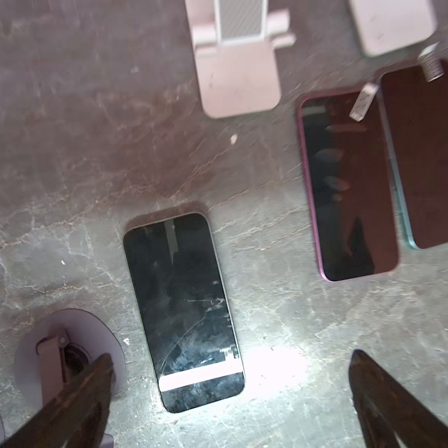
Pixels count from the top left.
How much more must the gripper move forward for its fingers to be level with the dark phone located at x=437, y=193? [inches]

Still 5.6 in.

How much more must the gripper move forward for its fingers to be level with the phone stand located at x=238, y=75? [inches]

Still 6.9 in.

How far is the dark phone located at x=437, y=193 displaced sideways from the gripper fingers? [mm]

That's 178 mm to the right.

